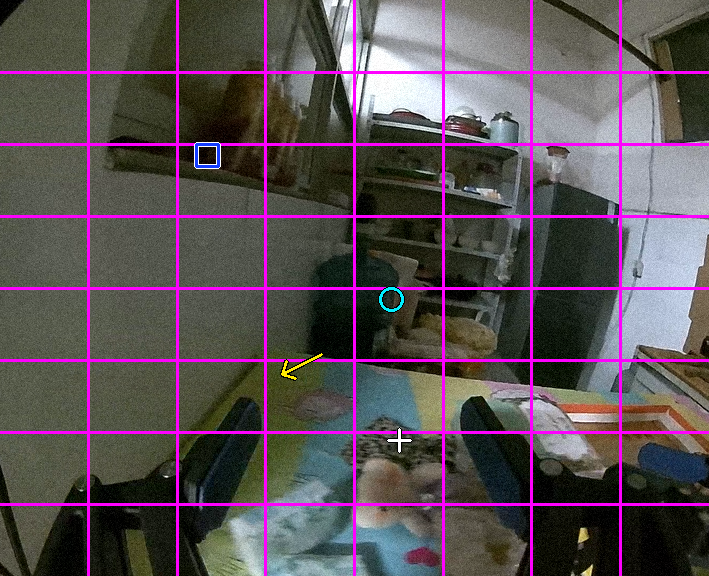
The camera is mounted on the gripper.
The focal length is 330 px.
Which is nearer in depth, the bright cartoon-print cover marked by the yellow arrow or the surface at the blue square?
surface at the blue square

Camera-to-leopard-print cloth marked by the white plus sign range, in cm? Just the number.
29.9

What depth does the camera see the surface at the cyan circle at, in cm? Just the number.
107.5

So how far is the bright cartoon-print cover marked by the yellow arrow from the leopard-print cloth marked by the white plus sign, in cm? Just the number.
21.9

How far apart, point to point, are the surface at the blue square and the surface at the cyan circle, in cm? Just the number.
80.4

